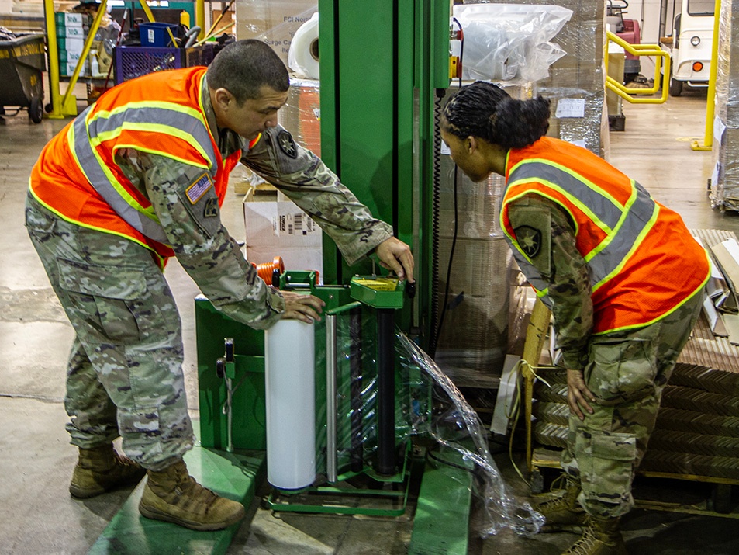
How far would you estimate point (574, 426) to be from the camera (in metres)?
2.71

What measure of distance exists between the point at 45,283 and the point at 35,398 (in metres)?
1.80

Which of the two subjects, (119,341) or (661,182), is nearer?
(119,341)

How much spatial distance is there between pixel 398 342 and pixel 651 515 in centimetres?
115

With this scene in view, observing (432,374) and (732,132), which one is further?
(732,132)

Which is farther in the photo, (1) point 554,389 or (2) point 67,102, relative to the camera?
(2) point 67,102

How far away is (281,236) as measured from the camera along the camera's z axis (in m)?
3.84

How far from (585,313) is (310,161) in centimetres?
109

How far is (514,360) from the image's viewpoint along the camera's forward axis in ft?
12.1

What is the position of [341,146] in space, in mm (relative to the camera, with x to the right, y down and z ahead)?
(-103, -481, 3066)

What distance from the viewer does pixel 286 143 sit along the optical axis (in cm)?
287

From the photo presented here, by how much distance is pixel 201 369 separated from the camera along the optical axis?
3.20 metres

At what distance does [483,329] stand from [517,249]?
4.82ft

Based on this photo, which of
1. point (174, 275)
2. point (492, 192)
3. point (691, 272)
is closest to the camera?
point (691, 272)

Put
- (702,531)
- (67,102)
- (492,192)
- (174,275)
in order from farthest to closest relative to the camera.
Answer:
(67,102)
(174,275)
(492,192)
(702,531)

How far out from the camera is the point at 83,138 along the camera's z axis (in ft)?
8.29

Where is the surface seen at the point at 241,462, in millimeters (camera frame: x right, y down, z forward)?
(-496, 715, 3234)

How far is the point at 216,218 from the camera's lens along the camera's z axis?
2.48 metres

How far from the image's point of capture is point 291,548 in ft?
9.53

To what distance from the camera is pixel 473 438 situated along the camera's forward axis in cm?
317

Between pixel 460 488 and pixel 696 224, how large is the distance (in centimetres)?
459

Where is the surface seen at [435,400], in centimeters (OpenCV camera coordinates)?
(25, 47, 321)

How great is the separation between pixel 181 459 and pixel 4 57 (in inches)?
370
